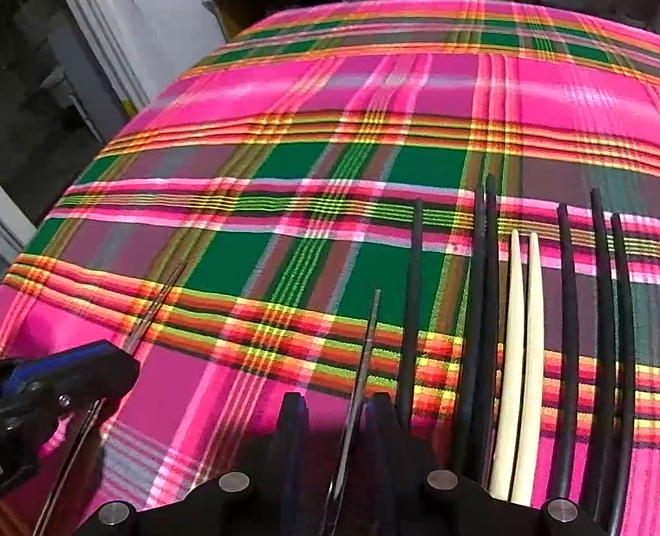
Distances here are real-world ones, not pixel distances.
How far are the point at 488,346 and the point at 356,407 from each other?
5.0cm

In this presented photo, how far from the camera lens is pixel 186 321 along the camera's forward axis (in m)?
0.169

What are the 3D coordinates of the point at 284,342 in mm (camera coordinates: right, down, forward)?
(-18, 28, 150)

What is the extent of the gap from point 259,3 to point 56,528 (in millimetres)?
1566

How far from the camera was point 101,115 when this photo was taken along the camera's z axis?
64.53 inches

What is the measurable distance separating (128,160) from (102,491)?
0.254 metres

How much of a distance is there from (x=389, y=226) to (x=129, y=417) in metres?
0.142

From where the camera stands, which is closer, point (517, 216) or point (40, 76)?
point (517, 216)

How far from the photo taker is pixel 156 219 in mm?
223

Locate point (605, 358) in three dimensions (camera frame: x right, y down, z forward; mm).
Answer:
(97, 29, 112)

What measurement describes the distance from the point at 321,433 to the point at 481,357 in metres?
0.060

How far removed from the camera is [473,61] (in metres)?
0.265

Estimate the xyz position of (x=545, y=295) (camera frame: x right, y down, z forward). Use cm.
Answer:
(8.2, 0.9, 13.5)

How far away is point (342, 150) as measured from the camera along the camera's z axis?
0.221 metres

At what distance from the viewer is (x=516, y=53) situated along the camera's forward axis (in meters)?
0.267

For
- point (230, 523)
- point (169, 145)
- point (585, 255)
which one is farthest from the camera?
point (169, 145)

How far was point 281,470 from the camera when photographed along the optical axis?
7.8 cm

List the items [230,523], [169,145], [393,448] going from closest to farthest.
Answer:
1. [230,523]
2. [393,448]
3. [169,145]

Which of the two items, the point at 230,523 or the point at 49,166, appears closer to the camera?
the point at 230,523

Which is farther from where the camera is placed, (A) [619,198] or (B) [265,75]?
(B) [265,75]

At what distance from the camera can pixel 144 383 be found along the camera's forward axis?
15.3 cm

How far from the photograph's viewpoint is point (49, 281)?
21.9cm
